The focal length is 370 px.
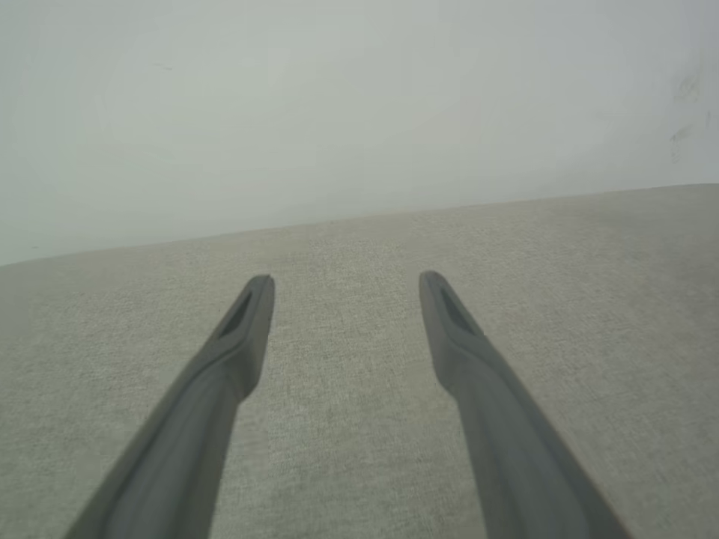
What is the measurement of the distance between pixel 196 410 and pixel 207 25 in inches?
20.33

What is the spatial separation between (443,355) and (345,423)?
0.124 meters

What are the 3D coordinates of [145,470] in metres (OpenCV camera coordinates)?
(-0.034, 0.032, 0.058)

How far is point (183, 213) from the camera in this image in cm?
55.3

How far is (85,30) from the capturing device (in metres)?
0.416

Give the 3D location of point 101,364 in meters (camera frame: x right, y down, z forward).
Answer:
(-0.163, 0.060, 0.230)

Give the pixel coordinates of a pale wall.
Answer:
(334, 97)

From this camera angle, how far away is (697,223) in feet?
1.187

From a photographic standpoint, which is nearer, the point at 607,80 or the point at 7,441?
the point at 7,441

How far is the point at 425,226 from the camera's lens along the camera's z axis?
0.378 metres

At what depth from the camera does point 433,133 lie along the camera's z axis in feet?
1.810

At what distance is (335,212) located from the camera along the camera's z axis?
0.591 m

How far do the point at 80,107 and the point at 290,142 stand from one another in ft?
0.897

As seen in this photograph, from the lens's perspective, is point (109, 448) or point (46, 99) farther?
point (46, 99)

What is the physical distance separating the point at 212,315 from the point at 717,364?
32.6 centimetres

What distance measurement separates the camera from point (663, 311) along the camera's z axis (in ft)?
0.810

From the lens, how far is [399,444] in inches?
7.04

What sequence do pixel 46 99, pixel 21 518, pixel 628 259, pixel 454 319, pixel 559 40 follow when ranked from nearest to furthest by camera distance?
pixel 454 319 < pixel 21 518 < pixel 628 259 < pixel 46 99 < pixel 559 40
